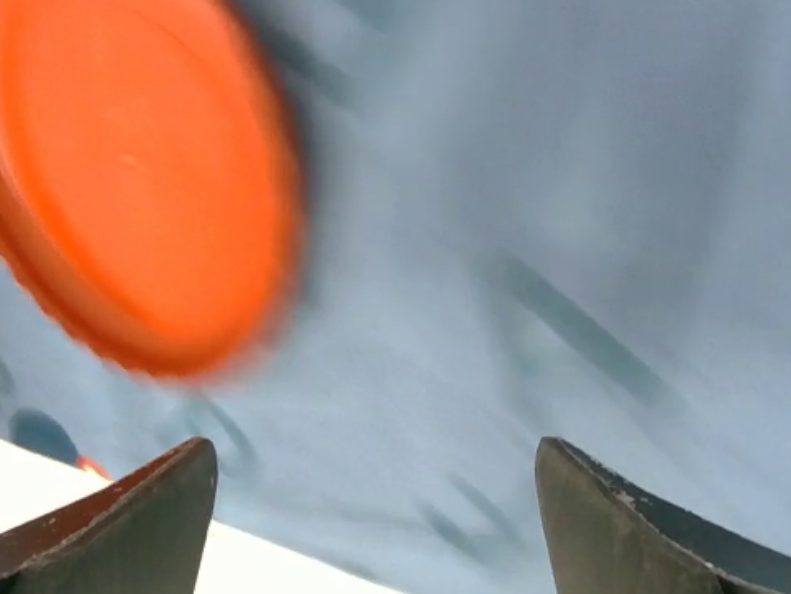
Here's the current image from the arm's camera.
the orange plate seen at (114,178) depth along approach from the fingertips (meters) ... 0.139
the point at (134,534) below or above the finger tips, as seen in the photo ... below
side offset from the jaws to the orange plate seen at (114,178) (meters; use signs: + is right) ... -0.106
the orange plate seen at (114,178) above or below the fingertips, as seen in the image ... above
